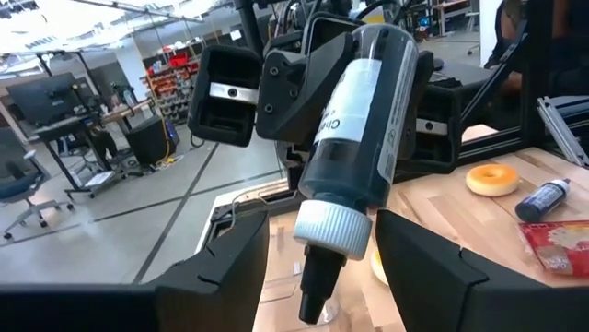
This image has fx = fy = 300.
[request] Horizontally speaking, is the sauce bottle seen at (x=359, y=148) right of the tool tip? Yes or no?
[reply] Yes.
